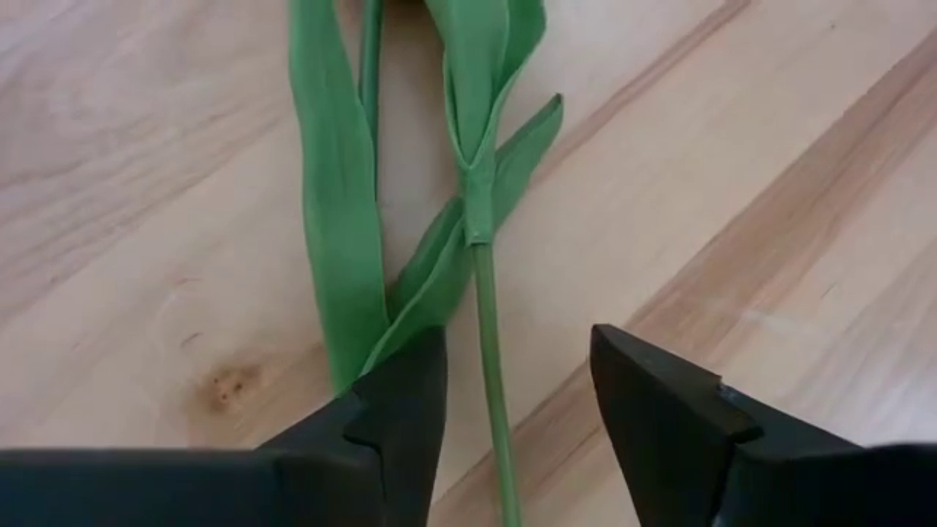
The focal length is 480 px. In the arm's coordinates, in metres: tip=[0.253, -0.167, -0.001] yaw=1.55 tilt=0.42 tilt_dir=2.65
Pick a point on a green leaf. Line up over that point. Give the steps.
Green leaf: at (340, 207)
Spot straight below the gripper: (505, 345)
Offset right in the image ~ -0.040 m
Offset up in the image ~ 0.032 m
Image right, in the arm's axes = (cos(yaw), sin(yaw)) = (cos(1.55), sin(1.55)) = (0.021, 1.000)
Image up, in the arm's axes = (-sin(yaw), cos(yaw)) = (-1.000, 0.021)
Move = offset right * image right + offset up * image up = -0.040 * (0.021, 1.000) + 0.032 * (-1.000, 0.021) = (-0.033, -0.039) m
New position = tip + move = (0.253, -0.167) + (-0.033, -0.039) = (0.220, -0.206) m
Length of the move = sqrt((-0.033)**2 + (-0.039)**2) = 0.051 m
Already lined up (within 0.02 m)? 0.051 >= 0.02, so no
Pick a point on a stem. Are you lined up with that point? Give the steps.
Stem: at (483, 256)
Spot straight below the gripper: (505, 345)
Offset right in the image ~ -0.006 m
Offset up in the image ~ 0.022 m
Image right, in the arm's axes = (cos(yaw), sin(yaw)) = (cos(1.55), sin(1.55)) = (0.021, 1.000)
Image up, in the arm's axes = (-sin(yaw), cos(yaw)) = (-1.000, 0.021)
Move = offset right * image right + offset up * image up = -0.006 * (0.021, 1.000) + 0.022 * (-1.000, 0.021) = (-0.022, -0.006) m
New position = tip + move = (0.253, -0.167) + (-0.022, -0.006) = (0.231, -0.173) m
Length of the move = sqrt((-0.022)**2 + (-0.006)**2) = 0.023 m
Lined up (within 0.02 m)? 0.023 >= 0.02, so no
